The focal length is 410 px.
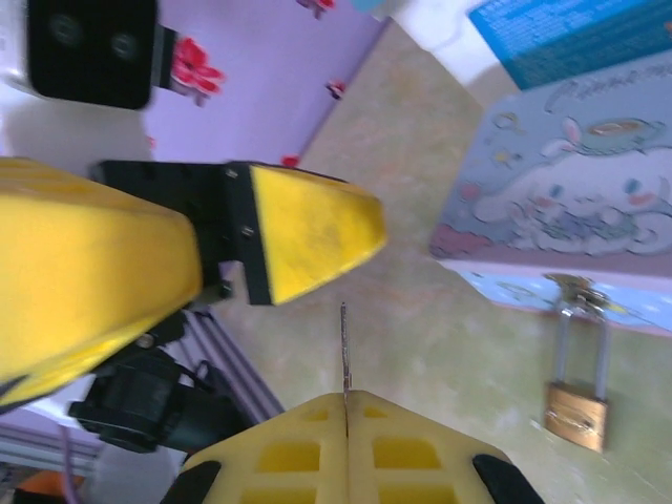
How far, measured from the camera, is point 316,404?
0.084 m

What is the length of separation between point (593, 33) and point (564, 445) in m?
0.264

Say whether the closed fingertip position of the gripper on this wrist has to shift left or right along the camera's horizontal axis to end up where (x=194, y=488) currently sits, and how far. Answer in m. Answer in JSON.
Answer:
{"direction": "left", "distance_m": 0.022}

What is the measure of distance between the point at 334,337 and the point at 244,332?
0.188 m

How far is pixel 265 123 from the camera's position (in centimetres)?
74.2

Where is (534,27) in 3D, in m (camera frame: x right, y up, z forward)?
(0.138, 0.158, 0.284)

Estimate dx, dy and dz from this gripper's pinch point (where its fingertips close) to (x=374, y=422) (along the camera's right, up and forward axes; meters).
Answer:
(0.005, 0.005, -0.018)

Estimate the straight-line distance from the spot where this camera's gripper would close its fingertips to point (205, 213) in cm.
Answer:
10.7

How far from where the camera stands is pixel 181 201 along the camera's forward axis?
6.20 inches

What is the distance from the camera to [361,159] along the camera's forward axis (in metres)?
0.551

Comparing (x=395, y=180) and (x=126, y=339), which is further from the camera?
(x=395, y=180)

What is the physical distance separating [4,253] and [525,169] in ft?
0.789

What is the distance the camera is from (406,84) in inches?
22.32

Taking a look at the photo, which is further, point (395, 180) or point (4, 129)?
point (395, 180)

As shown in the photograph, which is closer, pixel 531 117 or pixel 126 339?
pixel 126 339

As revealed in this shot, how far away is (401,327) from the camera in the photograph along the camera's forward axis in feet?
1.138

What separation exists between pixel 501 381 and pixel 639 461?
0.080 m

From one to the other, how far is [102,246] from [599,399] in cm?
23.0

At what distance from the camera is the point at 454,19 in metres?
0.298

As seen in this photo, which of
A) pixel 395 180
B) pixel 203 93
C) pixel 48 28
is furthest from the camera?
pixel 203 93

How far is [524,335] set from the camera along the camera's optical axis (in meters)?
0.266

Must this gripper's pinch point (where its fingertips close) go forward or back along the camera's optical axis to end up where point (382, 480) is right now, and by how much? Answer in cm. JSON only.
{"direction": "back", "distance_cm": 3.4}

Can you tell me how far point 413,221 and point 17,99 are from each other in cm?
33.0

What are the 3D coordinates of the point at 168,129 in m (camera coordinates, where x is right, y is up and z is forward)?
(-0.278, 0.201, 0.663)

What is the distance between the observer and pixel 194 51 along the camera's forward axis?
0.661 m

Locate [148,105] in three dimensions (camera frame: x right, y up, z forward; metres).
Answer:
(-0.070, 0.054, 0.149)

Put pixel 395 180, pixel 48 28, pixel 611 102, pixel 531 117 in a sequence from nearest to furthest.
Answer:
pixel 48 28 → pixel 611 102 → pixel 531 117 → pixel 395 180
